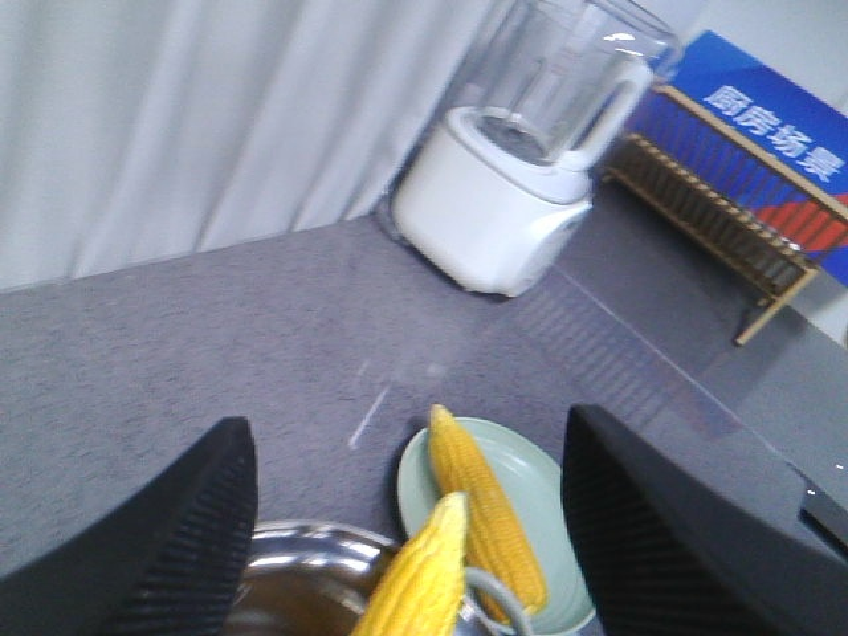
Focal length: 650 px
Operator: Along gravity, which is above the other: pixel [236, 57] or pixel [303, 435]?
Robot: Pixel [236, 57].
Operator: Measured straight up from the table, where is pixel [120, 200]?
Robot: 8.7 centimetres.
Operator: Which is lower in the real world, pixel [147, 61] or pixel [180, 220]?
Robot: Pixel [180, 220].
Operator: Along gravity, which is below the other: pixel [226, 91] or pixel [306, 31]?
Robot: Pixel [226, 91].
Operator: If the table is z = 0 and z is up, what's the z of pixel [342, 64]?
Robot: 19.7 centimetres.
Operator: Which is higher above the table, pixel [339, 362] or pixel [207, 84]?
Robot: Pixel [207, 84].
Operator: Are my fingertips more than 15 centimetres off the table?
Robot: Yes.
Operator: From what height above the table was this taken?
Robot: 42.6 centimetres.
